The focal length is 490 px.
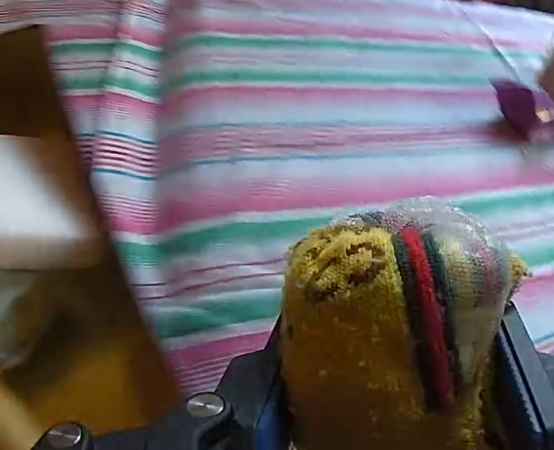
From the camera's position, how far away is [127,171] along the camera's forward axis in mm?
278

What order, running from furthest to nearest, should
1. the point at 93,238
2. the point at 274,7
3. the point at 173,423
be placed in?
1. the point at 274,7
2. the point at 93,238
3. the point at 173,423

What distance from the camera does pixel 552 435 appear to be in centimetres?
6.5

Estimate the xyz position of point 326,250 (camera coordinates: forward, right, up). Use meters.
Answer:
(0.091, 0.009, -0.005)

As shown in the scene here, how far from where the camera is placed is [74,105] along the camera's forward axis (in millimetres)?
301

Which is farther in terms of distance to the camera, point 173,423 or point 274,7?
point 274,7

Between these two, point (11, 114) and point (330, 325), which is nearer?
point (330, 325)

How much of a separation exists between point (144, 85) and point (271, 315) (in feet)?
0.637

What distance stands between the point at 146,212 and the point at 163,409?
0.361 ft

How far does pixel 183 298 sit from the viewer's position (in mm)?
234

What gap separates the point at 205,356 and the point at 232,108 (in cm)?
16.8

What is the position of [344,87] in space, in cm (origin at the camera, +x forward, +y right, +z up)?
(34.8, 4.8, 10.1)

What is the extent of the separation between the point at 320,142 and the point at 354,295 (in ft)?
0.768

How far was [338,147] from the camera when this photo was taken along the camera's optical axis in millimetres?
309

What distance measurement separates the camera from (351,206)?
279 mm

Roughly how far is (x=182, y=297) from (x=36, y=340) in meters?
0.076

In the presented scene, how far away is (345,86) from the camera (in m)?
0.350

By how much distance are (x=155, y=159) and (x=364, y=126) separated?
0.142m

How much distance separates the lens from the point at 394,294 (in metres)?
0.082

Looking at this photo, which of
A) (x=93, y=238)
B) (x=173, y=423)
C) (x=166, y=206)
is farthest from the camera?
(x=166, y=206)

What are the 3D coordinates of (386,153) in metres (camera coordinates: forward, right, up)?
(0.312, 0.071, 0.047)

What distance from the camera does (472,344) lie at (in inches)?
3.25

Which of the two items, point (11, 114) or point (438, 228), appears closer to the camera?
point (438, 228)
